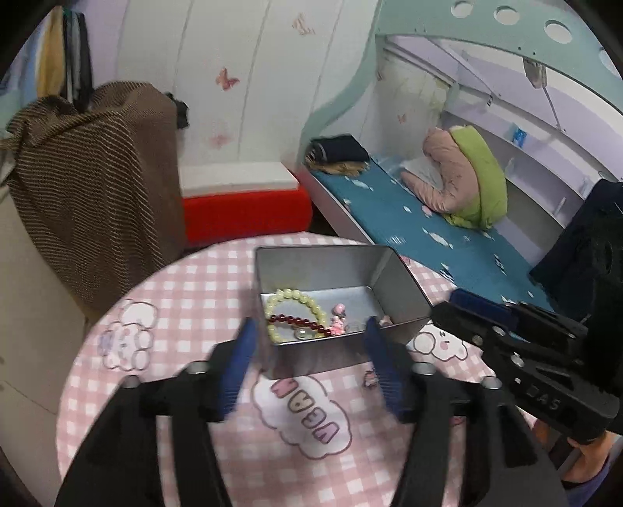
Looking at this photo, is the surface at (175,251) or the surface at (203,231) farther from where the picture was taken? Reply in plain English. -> The surface at (203,231) sits farther back.
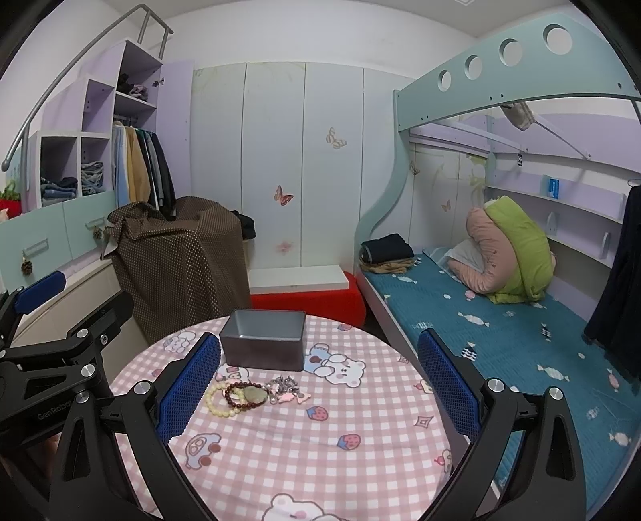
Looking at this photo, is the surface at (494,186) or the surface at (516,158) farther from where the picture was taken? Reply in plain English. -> The surface at (494,186) sits farther back.
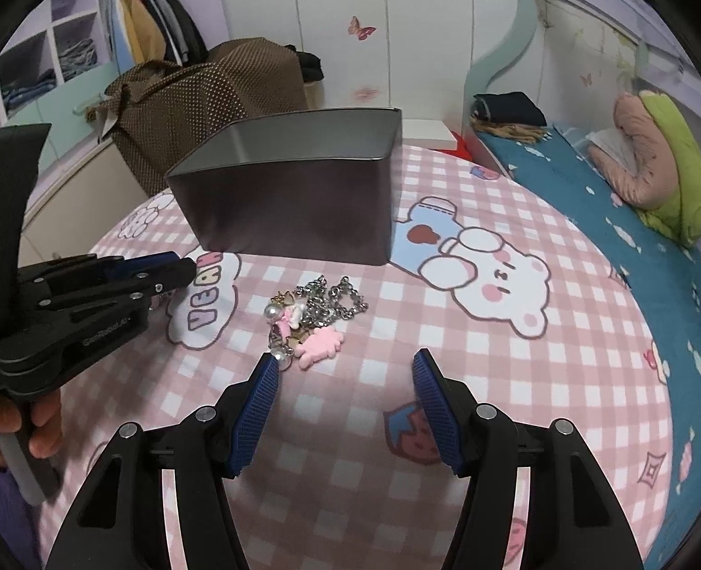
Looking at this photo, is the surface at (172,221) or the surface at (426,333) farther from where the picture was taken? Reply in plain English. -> The surface at (172,221) sits farther back.
